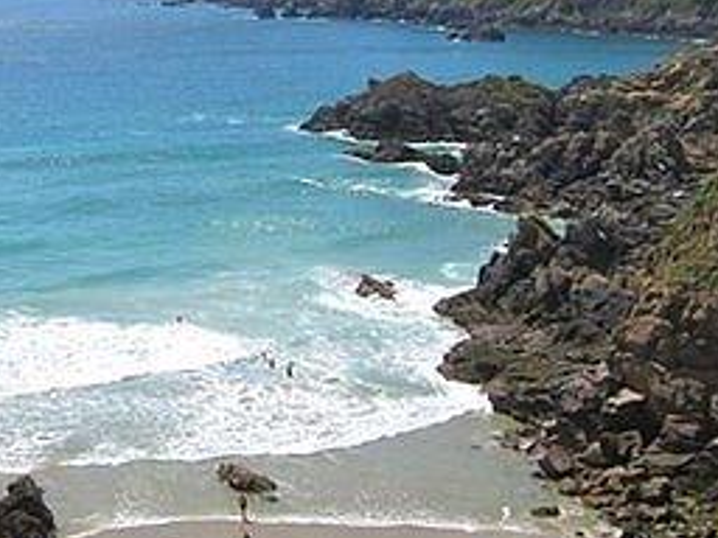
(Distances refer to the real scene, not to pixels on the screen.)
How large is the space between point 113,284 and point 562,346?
18.1 meters

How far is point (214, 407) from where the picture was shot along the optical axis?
139 feet

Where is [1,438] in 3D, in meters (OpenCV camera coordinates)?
(-9.84, 4.68, 39.03)

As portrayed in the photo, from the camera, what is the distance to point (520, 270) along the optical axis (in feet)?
174

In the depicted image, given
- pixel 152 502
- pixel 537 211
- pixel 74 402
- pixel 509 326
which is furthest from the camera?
pixel 537 211

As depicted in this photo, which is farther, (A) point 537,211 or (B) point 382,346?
(A) point 537,211

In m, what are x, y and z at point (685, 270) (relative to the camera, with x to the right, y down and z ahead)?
(8.89, 0.06, 41.21)

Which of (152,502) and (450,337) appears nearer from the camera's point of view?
(152,502)

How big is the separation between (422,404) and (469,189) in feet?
107

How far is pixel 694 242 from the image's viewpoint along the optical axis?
43919 mm

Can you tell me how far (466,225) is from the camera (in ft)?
223

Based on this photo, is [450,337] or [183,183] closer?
[450,337]

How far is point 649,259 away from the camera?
48391mm

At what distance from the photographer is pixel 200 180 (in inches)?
3030

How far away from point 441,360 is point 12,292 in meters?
16.6

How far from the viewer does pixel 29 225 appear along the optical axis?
63.6 meters

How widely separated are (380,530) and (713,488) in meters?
8.08

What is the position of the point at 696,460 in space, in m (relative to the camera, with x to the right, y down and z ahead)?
(8.23, 4.74, 36.74)

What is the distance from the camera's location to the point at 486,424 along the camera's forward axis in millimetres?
42003

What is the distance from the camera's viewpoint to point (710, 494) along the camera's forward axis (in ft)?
117

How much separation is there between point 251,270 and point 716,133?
24.1 meters

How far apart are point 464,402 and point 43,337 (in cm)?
1432

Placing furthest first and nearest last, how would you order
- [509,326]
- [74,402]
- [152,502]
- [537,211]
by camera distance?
[537,211] → [509,326] → [74,402] → [152,502]
